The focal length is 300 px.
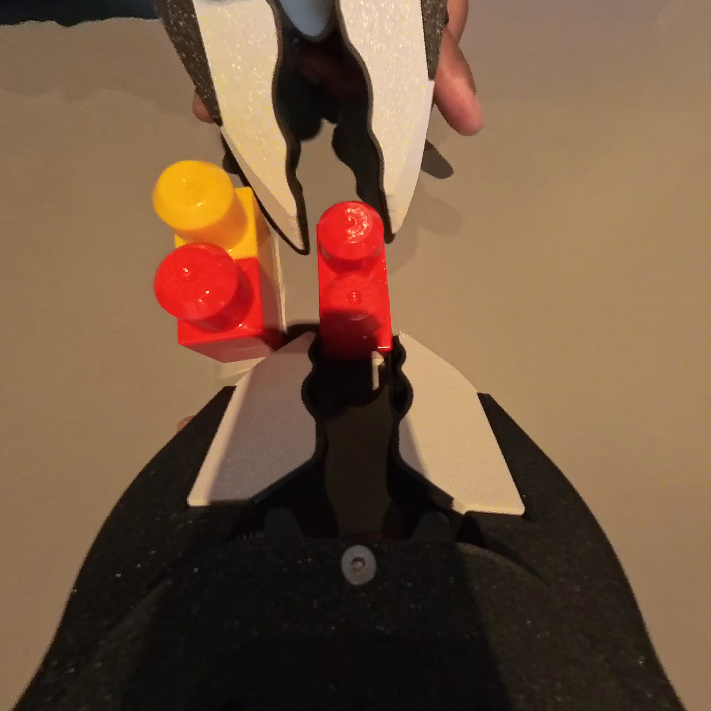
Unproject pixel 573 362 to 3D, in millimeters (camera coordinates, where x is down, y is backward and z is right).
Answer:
(4, -147, 107)

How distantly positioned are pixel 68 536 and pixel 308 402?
5.06 inches

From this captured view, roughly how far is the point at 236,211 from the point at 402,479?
4.09 inches

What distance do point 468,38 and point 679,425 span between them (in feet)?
0.82

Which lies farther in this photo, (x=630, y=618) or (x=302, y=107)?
(x=302, y=107)

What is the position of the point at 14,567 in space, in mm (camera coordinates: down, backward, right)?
(90, -126, -144)

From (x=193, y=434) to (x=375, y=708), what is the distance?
0.06 metres

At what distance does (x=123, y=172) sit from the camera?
16.6 cm

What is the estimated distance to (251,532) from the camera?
0.07 m

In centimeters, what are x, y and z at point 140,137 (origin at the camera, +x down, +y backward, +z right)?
(-12.4, -17.1, -12.3)

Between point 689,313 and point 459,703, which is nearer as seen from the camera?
point 459,703

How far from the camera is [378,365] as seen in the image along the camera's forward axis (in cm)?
14.6

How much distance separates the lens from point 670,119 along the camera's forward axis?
0.18m

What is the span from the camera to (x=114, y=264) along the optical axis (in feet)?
0.51

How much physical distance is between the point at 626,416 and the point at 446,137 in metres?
0.18

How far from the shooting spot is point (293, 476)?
2.67 inches

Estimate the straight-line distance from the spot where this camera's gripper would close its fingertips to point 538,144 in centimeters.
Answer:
15.8

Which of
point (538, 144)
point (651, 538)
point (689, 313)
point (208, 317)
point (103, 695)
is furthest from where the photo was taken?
point (538, 144)

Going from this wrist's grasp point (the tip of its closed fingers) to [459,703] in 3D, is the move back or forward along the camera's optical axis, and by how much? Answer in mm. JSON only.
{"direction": "back", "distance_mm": 107}

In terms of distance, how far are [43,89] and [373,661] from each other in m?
0.30

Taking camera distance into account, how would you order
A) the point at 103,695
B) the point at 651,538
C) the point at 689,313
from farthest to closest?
the point at 689,313 → the point at 651,538 → the point at 103,695

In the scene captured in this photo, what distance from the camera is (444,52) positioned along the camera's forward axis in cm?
12.3

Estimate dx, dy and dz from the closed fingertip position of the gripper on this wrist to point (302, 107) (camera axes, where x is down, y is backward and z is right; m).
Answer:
(-0.138, -0.032, -0.032)

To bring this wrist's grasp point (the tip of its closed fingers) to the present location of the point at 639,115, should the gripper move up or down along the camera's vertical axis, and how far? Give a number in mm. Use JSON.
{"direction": "up", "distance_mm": 134}

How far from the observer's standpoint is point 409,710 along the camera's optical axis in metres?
0.04

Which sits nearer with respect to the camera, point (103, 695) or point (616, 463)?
point (103, 695)

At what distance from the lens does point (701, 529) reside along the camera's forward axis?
0.432 feet
